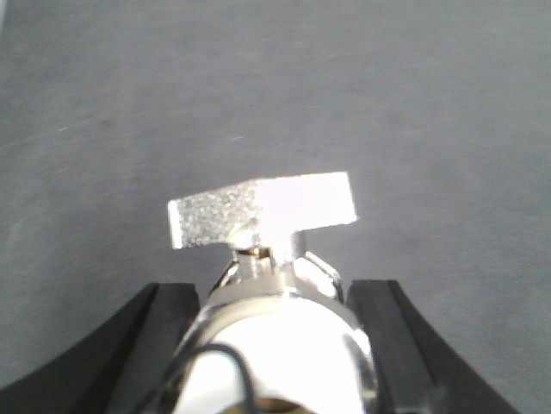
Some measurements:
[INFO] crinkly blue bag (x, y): No crinkly blue bag in this image
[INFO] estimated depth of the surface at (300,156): 40 centimeters
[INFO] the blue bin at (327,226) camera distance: Not in the image
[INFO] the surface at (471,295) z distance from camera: 35 centimeters
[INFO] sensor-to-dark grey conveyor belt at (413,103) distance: 41 centimeters
